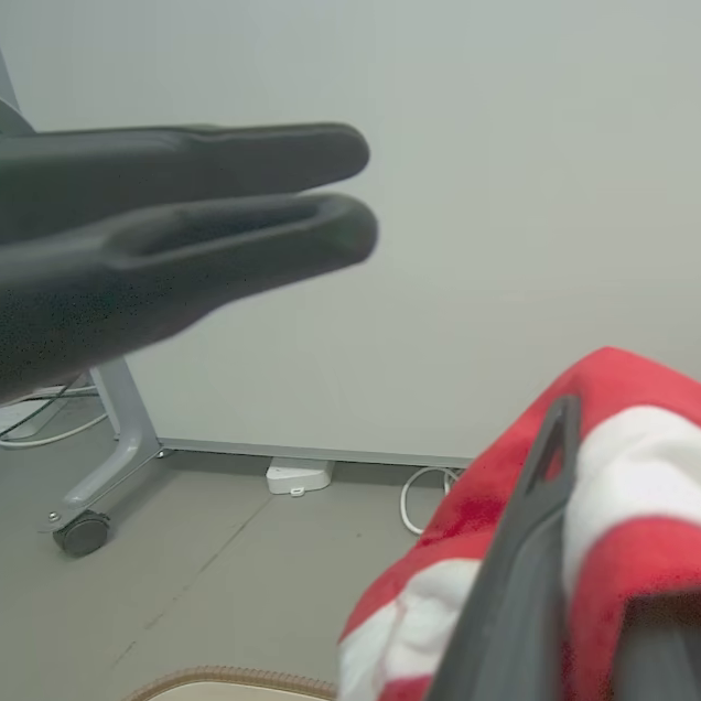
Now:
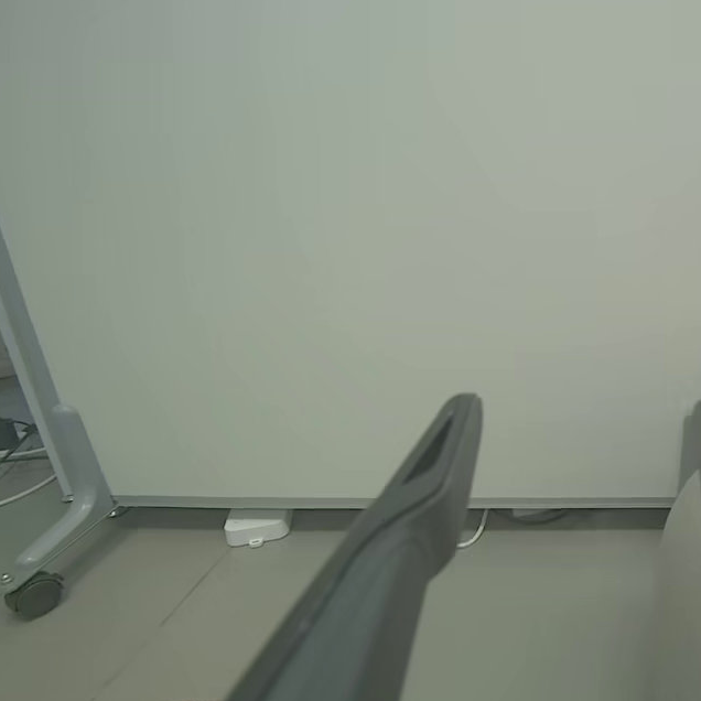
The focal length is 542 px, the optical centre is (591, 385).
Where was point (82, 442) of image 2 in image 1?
[127, 384]
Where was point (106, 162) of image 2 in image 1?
[140, 91]
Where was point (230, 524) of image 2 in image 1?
[273, 471]
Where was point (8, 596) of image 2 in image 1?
[56, 534]
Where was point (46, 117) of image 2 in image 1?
[79, 41]
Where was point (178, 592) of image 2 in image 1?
[219, 538]
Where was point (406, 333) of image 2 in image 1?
[450, 285]
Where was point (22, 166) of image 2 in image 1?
[57, 95]
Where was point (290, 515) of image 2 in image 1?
[331, 466]
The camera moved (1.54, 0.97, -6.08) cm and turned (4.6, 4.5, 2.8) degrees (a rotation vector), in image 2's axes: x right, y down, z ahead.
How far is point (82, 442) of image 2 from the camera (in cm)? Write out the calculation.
In image 1: (127, 384)
Lens distortion: too large to triangulate
Depth by eye ≈ 81.4 cm
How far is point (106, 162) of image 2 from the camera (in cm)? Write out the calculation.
In image 1: (140, 91)
Lens distortion: too large to triangulate
Depth by eye ≈ 66.0 cm
